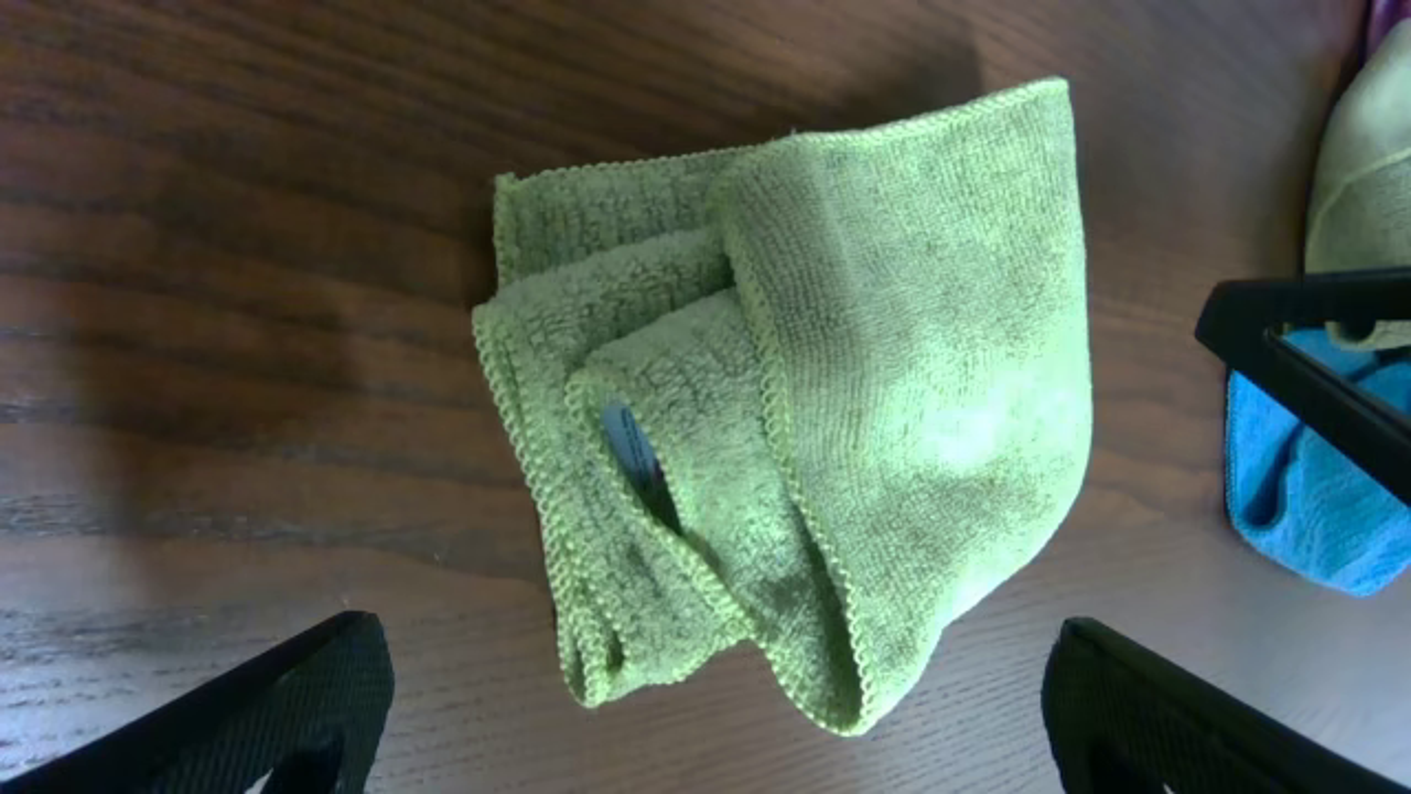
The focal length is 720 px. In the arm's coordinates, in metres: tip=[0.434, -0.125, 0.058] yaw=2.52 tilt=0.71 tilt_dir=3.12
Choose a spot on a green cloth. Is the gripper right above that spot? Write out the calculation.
Green cloth: at (801, 294)
Where the gripper would land: (528, 542)
Error right in the image ≈ 0.044 m
Error up in the image ≈ 0.051 m
Image right, in the arm's axes = (cos(yaw), sin(yaw)) = (cos(2.52), sin(2.52)) = (-0.813, 0.582)
Image up, in the arm's axes = (-sin(yaw), cos(yaw)) = (-0.582, -0.813)
Move = error right × image right + error up × image up = 0.044 × (-0.813, 0.582) + 0.051 × (-0.582, -0.813) = (-0.065, -0.016) m
Goal = tip + move = (0.434, -0.125) + (-0.065, -0.016) = (0.369, -0.141) m
Distance to move = √((-0.065)² + (-0.016)²) = 0.067 m
Lined up (within 0.02 m)? 0.067 ≥ 0.02, so no
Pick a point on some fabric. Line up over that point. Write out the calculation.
Fabric: at (1359, 208)
Where the gripper would land: (528, 542)
Error right in the image ≈ 0.425 m
Error up in the image ≈ 0.113 m
Image right, in the arm's axes = (cos(yaw), sin(yaw)) = (cos(2.52), sin(2.52)) = (-0.813, 0.582)
Image up, in the arm's axes = (-sin(yaw), cos(yaw)) = (-0.582, -0.813)
Move = error right × image right + error up × image up = 0.425 × (-0.813, 0.582) + 0.113 × (-0.582, -0.813) = (-0.411, 0.155) m
Goal = tip + move = (0.434, -0.125) + (-0.411, 0.155) = (0.023, 0.030) m
Distance to move = √((-0.411)² + 0.155²) = 0.439 m
Lined up before moving (within 0.02 m)? 0.439 ≥ 0.02, so no
